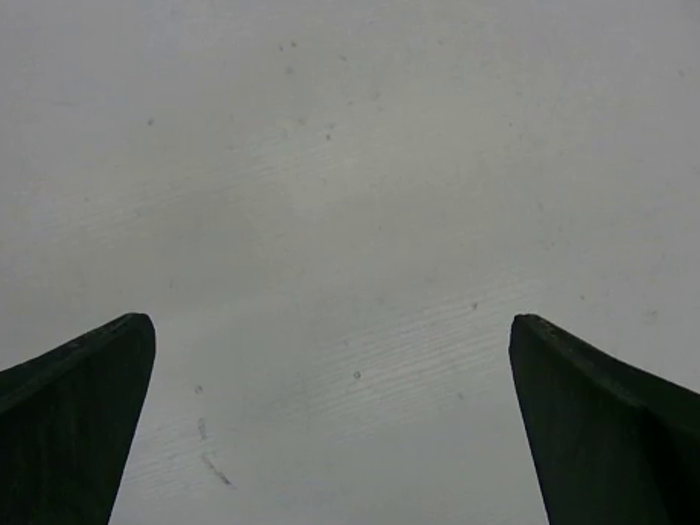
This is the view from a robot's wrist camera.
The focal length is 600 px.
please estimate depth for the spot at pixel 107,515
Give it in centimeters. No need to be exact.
12

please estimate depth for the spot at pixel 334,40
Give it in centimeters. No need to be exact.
35

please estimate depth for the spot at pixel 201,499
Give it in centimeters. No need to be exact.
34

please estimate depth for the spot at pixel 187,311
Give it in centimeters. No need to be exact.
34

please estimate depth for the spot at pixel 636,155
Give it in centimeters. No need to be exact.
40

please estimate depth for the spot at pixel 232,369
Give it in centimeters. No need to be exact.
34

